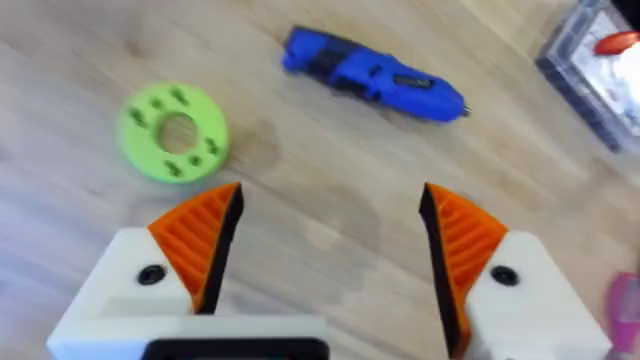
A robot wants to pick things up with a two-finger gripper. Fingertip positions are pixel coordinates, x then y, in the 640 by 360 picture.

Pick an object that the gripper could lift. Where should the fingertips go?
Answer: [[364, 111], [380, 50]]

